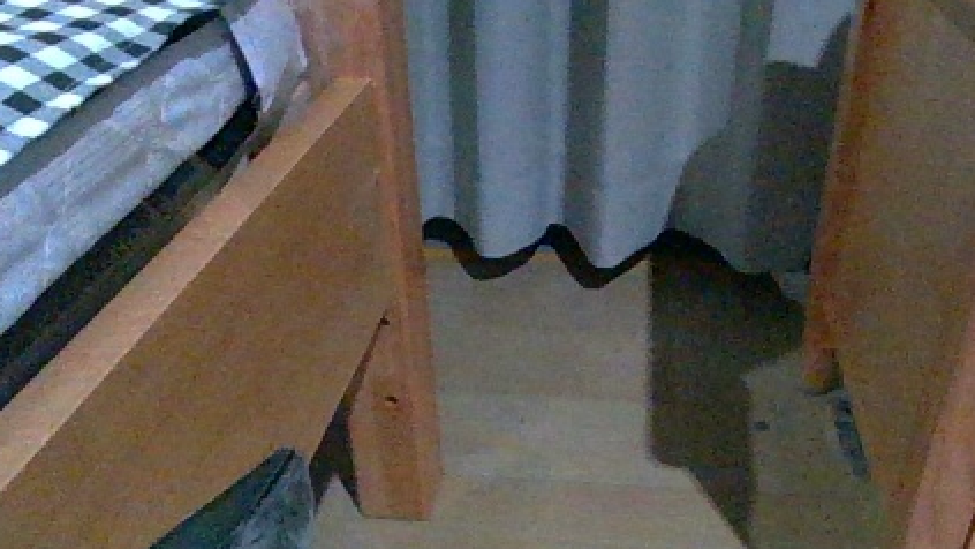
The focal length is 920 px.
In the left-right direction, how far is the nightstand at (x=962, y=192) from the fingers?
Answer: Right 18.8 centimeters
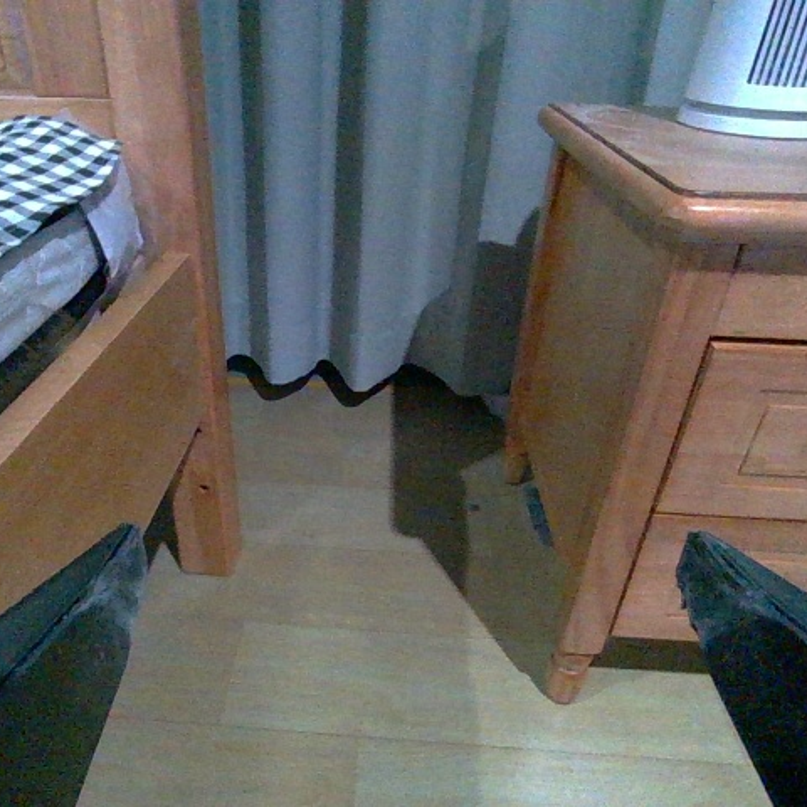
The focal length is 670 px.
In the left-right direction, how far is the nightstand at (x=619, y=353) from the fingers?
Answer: Right 18.8 centimeters
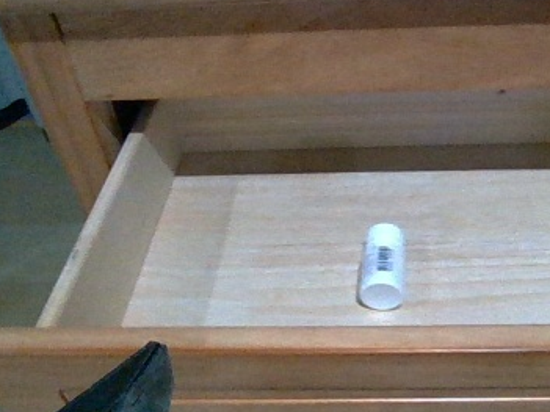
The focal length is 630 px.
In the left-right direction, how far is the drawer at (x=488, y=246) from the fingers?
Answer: Right 8.1 centimeters
